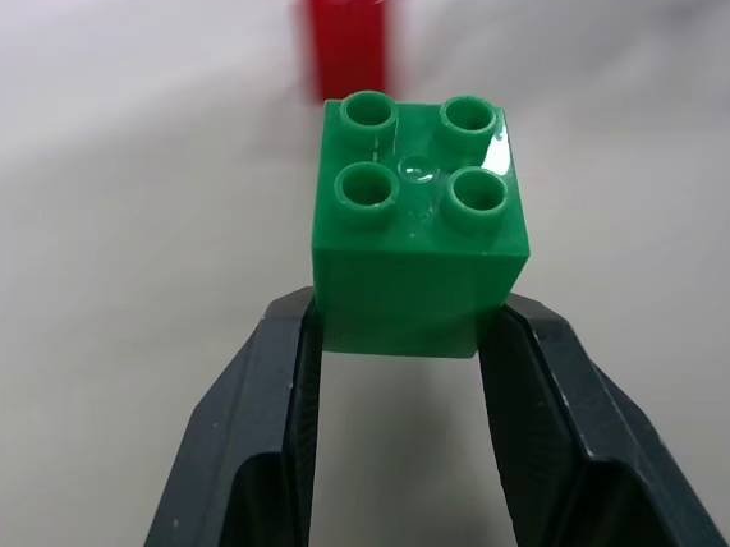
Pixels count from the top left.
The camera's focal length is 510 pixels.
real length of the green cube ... 4.7 cm
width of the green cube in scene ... 3.3 cm
